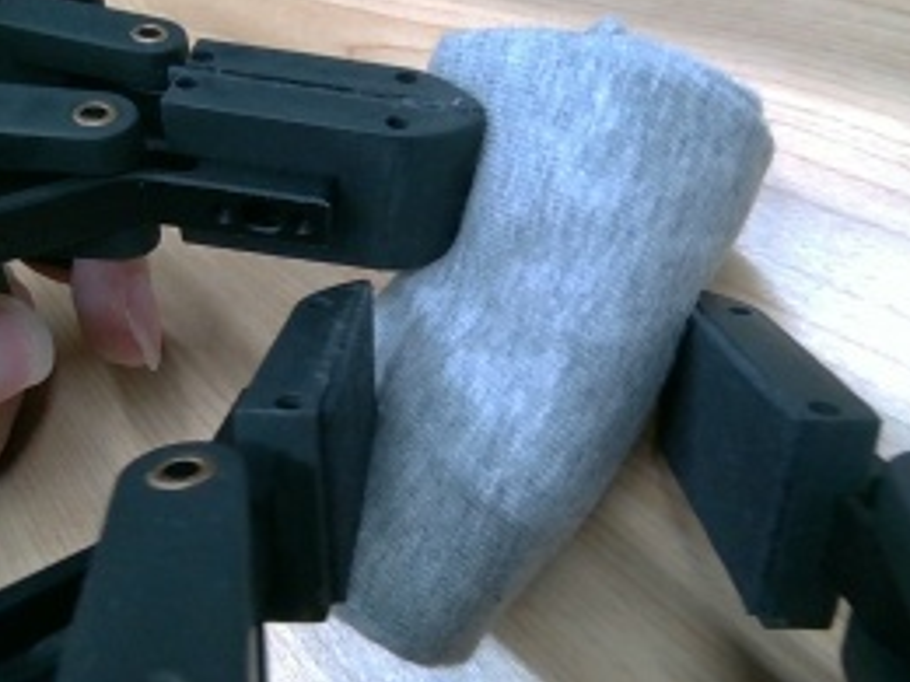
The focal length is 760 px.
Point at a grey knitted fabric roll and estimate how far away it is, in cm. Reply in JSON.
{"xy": [526, 330], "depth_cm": 8.3}
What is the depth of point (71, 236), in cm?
9.4
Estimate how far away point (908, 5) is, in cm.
12.6
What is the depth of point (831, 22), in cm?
13.1
